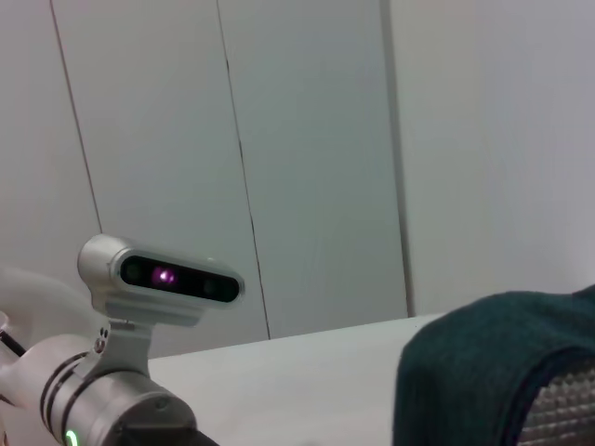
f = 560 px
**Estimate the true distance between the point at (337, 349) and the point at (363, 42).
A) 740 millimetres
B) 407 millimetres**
A

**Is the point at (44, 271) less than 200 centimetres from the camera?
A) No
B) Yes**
B

